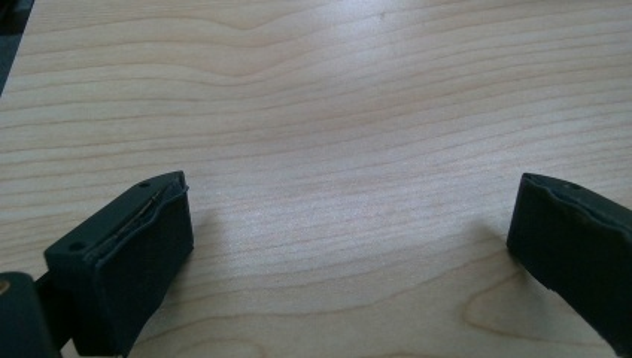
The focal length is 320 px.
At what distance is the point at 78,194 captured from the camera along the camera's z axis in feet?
0.343

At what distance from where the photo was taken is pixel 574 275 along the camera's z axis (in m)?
0.068

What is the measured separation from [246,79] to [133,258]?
0.266 ft

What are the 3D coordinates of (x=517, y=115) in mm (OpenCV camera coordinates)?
(73, -23, 117)

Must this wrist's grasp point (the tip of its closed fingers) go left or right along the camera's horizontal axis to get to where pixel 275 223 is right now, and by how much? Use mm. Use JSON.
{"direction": "left", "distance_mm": 23}

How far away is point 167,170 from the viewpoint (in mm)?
107

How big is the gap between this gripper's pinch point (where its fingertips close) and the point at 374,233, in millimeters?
21

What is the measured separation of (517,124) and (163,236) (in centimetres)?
11.9

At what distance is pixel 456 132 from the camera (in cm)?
11.4

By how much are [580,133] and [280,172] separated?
0.106 m

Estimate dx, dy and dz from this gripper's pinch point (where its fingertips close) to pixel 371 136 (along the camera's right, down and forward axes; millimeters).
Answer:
(10, -17, 1)

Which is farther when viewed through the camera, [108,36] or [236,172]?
[108,36]

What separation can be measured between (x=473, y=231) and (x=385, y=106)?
52 millimetres

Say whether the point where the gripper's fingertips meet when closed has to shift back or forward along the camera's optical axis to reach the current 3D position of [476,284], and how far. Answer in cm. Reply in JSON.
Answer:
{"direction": "back", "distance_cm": 2.0}

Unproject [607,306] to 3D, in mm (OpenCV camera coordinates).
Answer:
(56, 24, 62)

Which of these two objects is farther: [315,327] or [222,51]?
[222,51]

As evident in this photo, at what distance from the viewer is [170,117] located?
117 mm

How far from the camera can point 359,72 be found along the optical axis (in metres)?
0.125

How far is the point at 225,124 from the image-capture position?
11.5cm

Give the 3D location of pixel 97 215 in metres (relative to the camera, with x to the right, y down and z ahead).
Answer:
(-0.044, 0.007, 0.064)

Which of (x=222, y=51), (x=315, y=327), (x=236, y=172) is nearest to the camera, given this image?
(x=315, y=327)

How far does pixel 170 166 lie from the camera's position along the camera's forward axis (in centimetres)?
10.9

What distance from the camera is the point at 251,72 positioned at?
4.92 inches

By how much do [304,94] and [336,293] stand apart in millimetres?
71

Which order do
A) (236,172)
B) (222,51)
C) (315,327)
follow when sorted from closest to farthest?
(315,327)
(236,172)
(222,51)

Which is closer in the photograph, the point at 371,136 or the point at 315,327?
the point at 315,327
